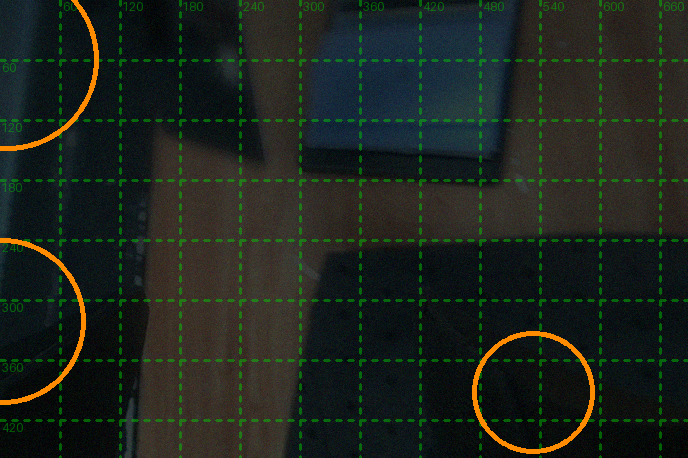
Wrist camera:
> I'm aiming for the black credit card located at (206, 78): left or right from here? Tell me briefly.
Left for the black credit card located at (206, 78).
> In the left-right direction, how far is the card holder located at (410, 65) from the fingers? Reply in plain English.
Roughly 6.2 cm to the right for the card holder located at (410, 65).
